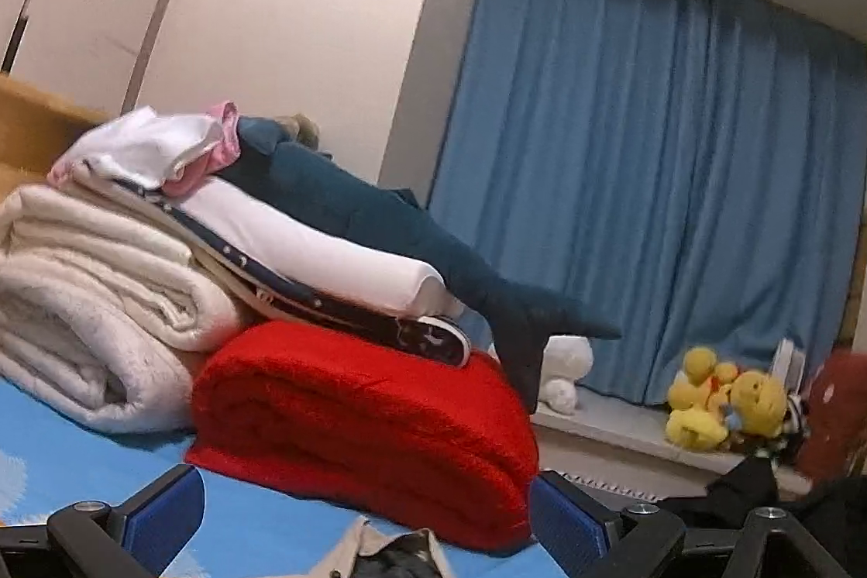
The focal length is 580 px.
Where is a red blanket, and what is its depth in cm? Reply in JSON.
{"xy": [309, 412], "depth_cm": 85.7}
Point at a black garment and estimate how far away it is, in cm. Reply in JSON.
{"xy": [856, 517], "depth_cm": 70.2}
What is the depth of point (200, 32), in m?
1.50
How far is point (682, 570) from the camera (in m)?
0.08
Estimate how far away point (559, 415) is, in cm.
132.5
